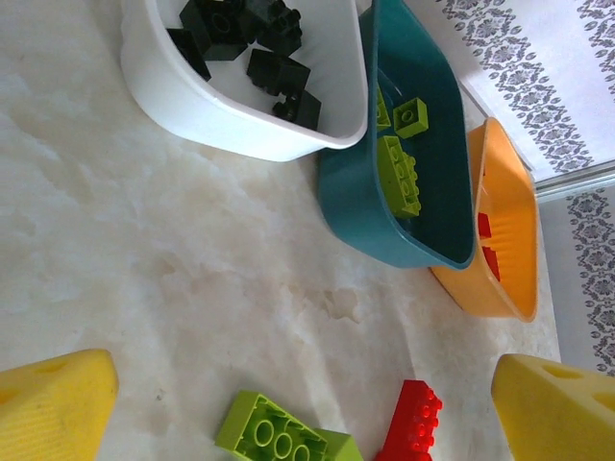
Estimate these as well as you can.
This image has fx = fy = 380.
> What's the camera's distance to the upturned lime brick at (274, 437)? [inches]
8.3
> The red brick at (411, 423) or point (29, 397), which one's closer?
point (29, 397)
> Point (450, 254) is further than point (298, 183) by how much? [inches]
1.9
